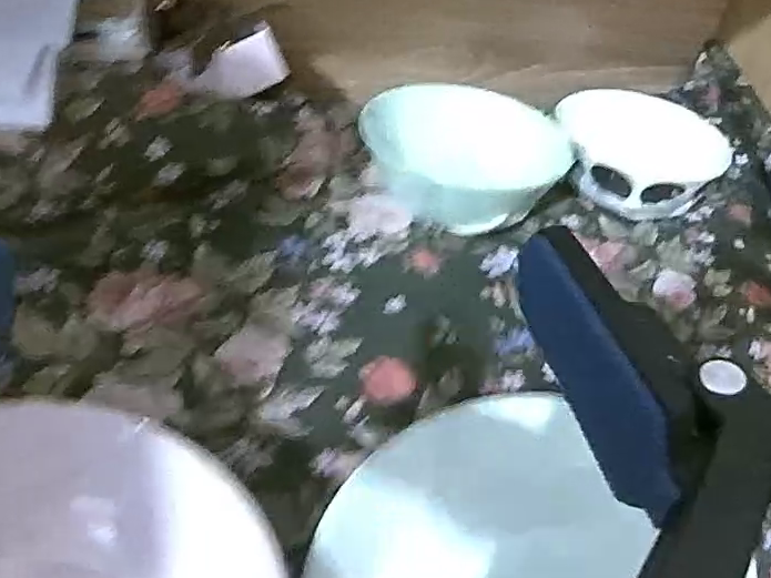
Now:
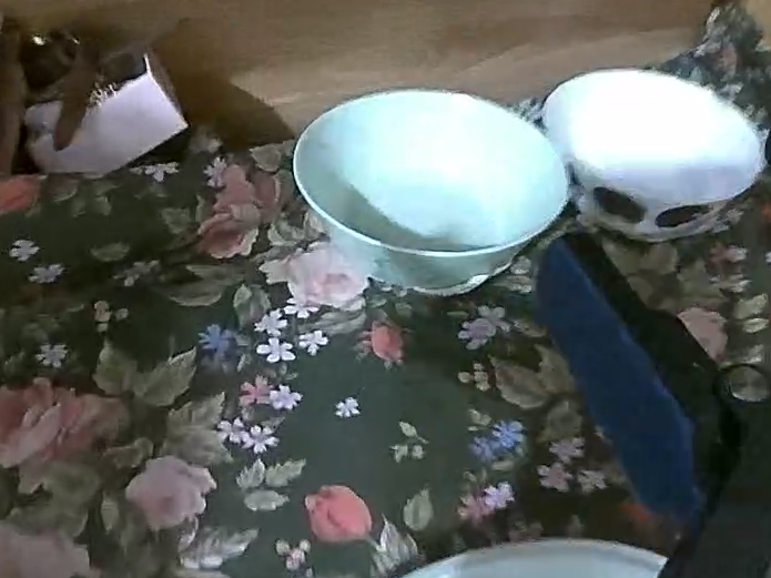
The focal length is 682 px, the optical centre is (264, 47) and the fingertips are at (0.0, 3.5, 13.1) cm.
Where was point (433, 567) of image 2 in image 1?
[468, 403]
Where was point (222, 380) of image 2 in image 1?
[296, 277]
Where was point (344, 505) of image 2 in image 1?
[392, 373]
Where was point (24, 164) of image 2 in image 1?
[166, 83]
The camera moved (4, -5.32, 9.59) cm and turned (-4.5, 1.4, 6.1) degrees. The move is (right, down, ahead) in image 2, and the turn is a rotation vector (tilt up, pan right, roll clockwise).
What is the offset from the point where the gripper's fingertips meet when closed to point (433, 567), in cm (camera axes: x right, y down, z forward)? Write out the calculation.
Same point in image 1: (468, 403)
Lens distortion: too large to triangulate
Depth by eye ≈ 18.0 cm
Right of the camera ≈ 5.9 cm
Down from the camera ≈ 18.1 cm
From the fingertips = (right, down, depth) - fingertips = (5.9, 18.1, 18.0) - (0.0, 3.5, 13.1) = (5.9, 14.6, 4.9) cm
Between the fingers? no
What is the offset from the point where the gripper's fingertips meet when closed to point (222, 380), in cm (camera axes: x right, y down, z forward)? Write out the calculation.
Same point in image 1: (296, 277)
Lens distortion: too large to triangulate
Depth by eye ≈ 28.3 cm
Right of the camera ≈ -1.9 cm
Down from the camera ≈ 15.1 cm
From the fingertips = (right, down, depth) - fingertips = (-1.9, 15.1, 28.3) - (0.0, 3.5, 13.1) = (-1.9, 11.6, 15.2) cm
Between the fingers? no
